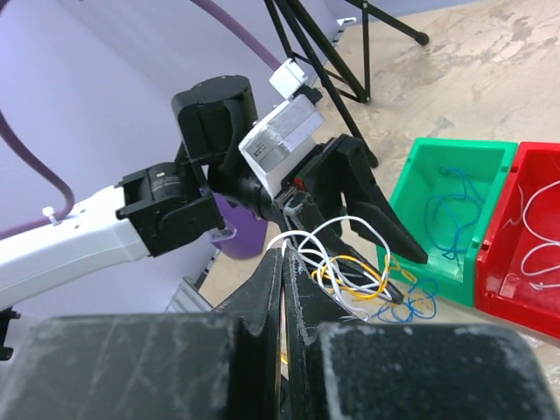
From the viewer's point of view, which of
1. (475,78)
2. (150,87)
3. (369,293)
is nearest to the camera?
(369,293)

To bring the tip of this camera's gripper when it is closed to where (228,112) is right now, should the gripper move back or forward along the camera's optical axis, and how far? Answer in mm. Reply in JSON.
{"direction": "forward", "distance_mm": 118}

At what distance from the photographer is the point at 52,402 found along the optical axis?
0.029m

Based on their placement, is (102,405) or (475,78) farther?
(475,78)

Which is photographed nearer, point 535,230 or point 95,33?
point 535,230

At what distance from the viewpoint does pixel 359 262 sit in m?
0.264

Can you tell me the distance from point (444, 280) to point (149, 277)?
0.596 metres

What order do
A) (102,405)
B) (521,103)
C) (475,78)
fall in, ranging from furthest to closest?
(475,78), (521,103), (102,405)

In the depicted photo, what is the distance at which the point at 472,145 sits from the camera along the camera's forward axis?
39.7 centimetres

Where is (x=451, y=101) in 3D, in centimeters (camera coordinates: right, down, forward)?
(25.8, -17.8, 53.6)

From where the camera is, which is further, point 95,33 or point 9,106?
point 95,33

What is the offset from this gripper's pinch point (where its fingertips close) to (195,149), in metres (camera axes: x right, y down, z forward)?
(-0.074, -0.072, 0.134)

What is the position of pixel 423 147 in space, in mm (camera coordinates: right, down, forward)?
(177, -88, 443)

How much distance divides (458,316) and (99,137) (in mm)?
634

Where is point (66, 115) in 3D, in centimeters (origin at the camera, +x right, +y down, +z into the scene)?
(-37.2, -16.8, 57.5)

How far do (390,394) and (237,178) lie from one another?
0.288 meters

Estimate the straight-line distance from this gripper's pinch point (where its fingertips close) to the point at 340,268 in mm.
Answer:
131

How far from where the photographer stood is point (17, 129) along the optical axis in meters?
0.539

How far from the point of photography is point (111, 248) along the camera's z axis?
0.984ft

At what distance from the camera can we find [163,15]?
0.626 meters

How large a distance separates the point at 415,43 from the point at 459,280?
1.575 feet

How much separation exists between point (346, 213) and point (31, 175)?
545mm

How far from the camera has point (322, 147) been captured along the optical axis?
0.910ft

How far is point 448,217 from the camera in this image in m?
0.460

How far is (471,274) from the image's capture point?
1.165 ft

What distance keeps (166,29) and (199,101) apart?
0.479 m

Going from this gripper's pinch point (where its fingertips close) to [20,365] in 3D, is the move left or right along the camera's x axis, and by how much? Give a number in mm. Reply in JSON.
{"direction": "left", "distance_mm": 23}
